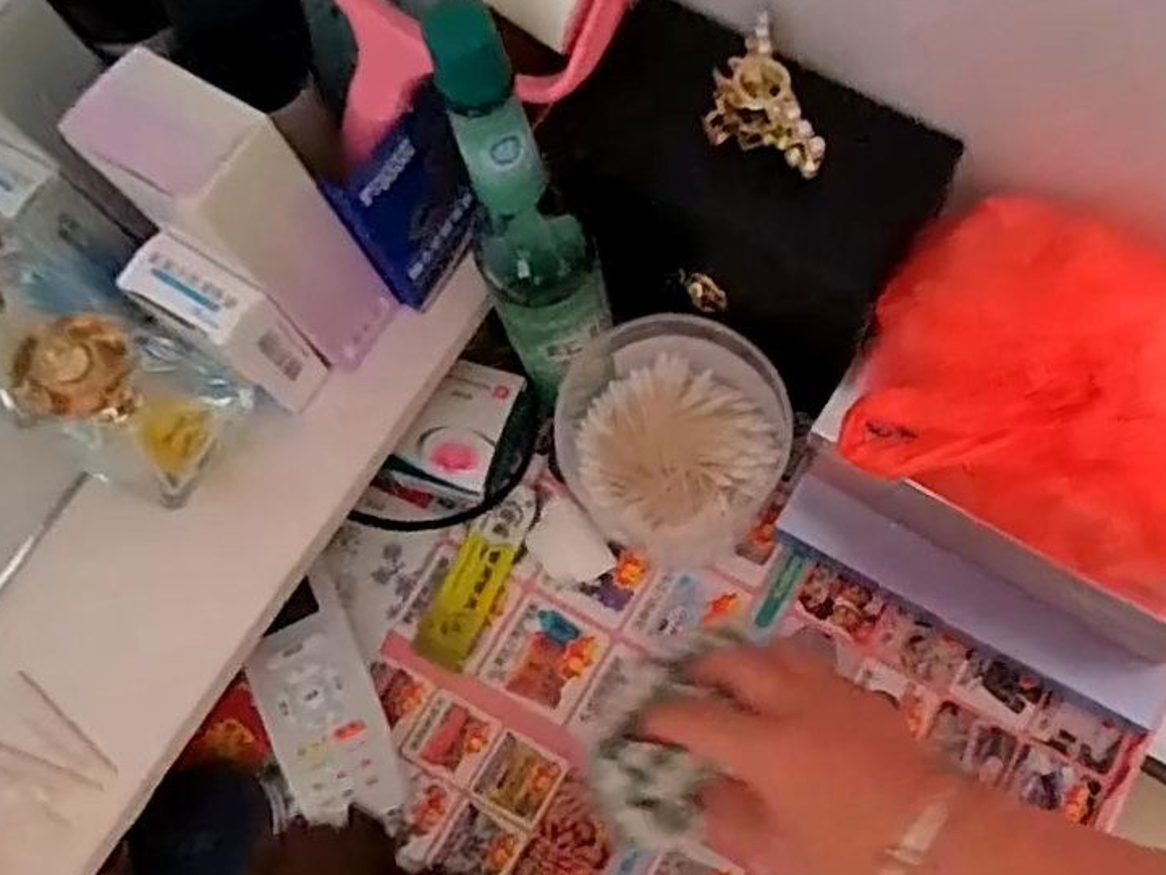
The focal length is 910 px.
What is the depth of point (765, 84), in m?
0.345
